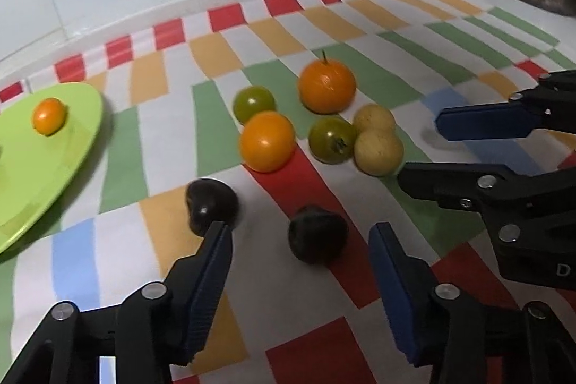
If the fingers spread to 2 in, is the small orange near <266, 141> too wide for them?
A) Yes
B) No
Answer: B) No
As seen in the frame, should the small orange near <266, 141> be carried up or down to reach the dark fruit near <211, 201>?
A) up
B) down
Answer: B) down
